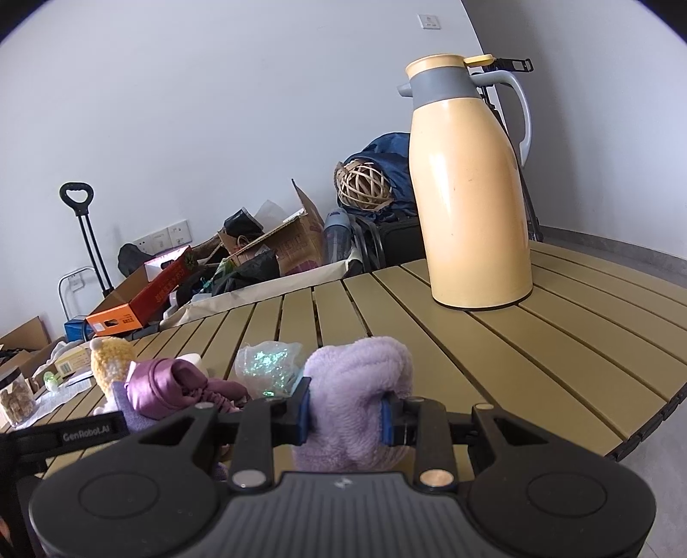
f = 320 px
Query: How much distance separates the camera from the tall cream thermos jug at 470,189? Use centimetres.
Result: 30.8
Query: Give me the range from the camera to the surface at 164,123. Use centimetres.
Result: 94.3
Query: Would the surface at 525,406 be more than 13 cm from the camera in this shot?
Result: yes
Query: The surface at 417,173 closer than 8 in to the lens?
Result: no
